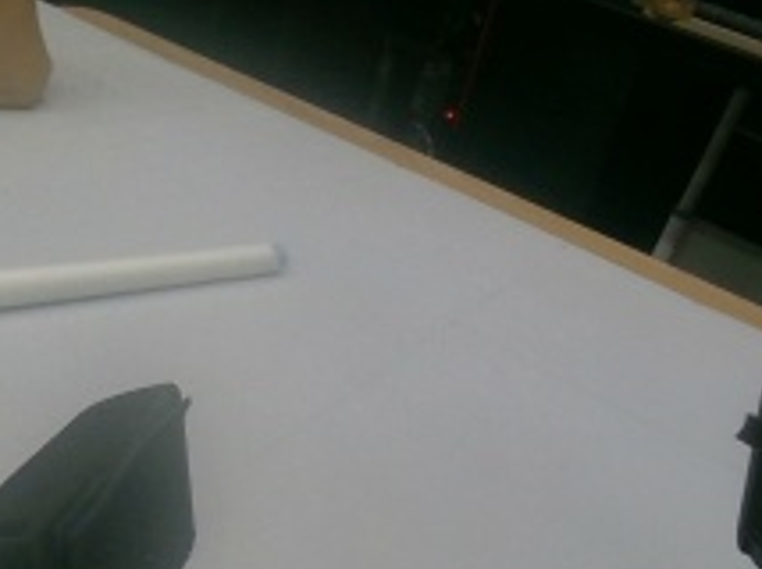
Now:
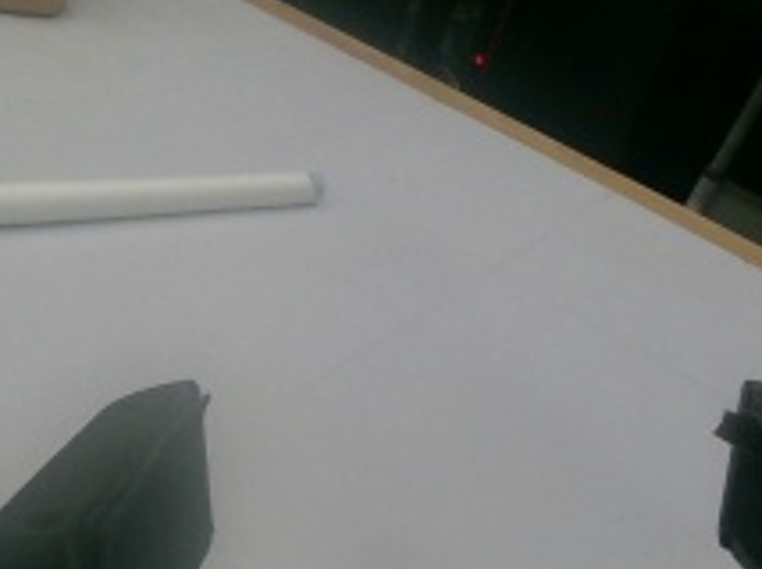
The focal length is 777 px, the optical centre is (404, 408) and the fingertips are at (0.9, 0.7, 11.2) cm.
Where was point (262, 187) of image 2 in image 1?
[227, 260]
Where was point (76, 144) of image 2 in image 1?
[54, 228]
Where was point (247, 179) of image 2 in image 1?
[213, 254]
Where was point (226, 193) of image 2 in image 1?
[194, 268]
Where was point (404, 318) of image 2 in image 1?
[366, 376]
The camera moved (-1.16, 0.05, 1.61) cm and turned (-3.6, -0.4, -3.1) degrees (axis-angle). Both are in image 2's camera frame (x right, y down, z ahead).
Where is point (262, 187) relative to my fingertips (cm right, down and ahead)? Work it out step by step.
Match in image 1: (227, 260)
Lens distortion: small
Without the rotation = (227, 260) rotated by (3.6, 0.4, 3.1) degrees = (240, 200)
Parallax in x = 240 - 262 = -22 px
Pixels from centre = 240 - 404 = -164 px
Depth = (focal length × move right - pixels from centre × move ahead) / parallax = (777 × (-1.16) - (-164) × 1.61) / (-22) = (-901.32 - (-264.04)) / (-22) = -637.28 / (-22) = 29.0 cm
Right of the camera = (x - centre x) × depth / focal length = (262 - 404) × 29.0 / 777 = -5.3 cm
Down from the camera = (y - centre y) × depth / focal length = (187 - 408) × 29.0 / 777 = -8.2 cm
Offset = (right, down, depth) - fingertips = (-5.3, -8.2, 29.0) - (0.9, 0.7, 11.2) = (-6.2, -8.9, 17.8) cm
Between the fingers? no
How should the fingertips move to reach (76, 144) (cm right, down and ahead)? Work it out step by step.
Match in image 1: (54, 228)
Lens distortion: small, but the point shifts too little to triangulate reliably
Depth by eye ≈ 29.7 cm
Right of the camera = (x - centre x) × depth / focal length = (76 - 404) × 29.7 / 777 = -12.5 cm
Down from the camera = (y - centre y) × depth / focal length = (144 - 408) × 29.7 / 777 = -10.1 cm
Offset = (right, down, depth) - fingertips = (-12.5, -10.1, 29.7) - (0.9, 0.7, 11.2) = (-13.4, -10.8, 18.5) cm
Between the fingers? no
